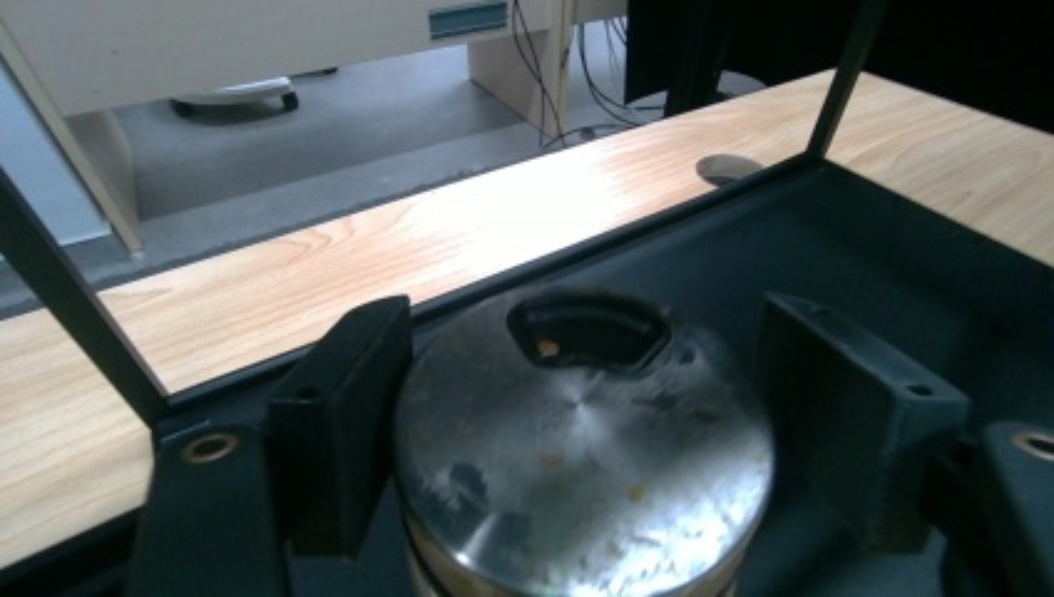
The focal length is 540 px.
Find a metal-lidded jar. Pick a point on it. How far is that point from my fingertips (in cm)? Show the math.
Where the fingertips would meet: at (576, 329), depth ≈ 11.2 cm
Metal-lidded jar: at (582, 439), depth ≈ 7.1 cm
Ahead = object depth - fingertip depth = 7.1 - 11.2 = -4.1 cm
Right of the fingertips ≈ -0.3 cm
Down from the fingertips ≈ 1.2 cm
Straight-line distance = sqrt(ahead^2 + right^2 + down^2) = sqrt((-4.1)^2 + (-0.3)^2 + 1.2^2) = 4.3 cm
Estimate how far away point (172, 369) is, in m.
0.247
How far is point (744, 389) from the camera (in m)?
0.078
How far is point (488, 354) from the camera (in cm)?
8.4
